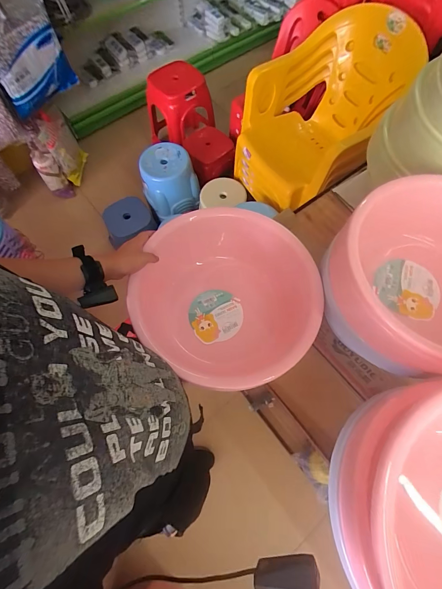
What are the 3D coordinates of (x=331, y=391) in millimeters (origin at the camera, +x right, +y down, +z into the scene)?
(272, 240, 712)

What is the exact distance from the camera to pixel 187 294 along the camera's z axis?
0.751 m

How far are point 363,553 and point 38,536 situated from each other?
46.3 centimetres

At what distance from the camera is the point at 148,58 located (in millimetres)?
2184

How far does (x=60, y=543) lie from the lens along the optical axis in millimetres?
188

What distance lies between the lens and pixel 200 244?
73.7 centimetres

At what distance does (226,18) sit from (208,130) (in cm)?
126.2

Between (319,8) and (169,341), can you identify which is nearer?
(169,341)

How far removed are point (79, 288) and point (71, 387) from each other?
35.5 centimetres

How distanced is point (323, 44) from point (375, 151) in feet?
2.019

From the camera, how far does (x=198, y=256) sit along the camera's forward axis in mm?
748

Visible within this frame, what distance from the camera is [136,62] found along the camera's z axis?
83.15 inches

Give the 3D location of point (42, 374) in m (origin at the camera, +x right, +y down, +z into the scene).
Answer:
(-0.145, 0.065, 0.236)

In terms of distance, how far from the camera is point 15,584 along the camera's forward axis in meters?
0.161

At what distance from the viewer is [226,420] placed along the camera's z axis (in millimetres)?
1238

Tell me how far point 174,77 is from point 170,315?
145.2 cm

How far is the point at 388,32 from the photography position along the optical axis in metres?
0.976

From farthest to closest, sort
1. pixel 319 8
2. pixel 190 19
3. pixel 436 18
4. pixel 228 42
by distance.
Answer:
1. pixel 228 42
2. pixel 190 19
3. pixel 319 8
4. pixel 436 18

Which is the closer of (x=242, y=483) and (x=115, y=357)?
(x=115, y=357)

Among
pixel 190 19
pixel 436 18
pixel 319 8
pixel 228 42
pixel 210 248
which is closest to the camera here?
pixel 210 248

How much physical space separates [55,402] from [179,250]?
0.543 m

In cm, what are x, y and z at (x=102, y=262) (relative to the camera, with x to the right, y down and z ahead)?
(-23.6, -6.3, 57.5)

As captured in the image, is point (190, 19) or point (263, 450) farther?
point (190, 19)
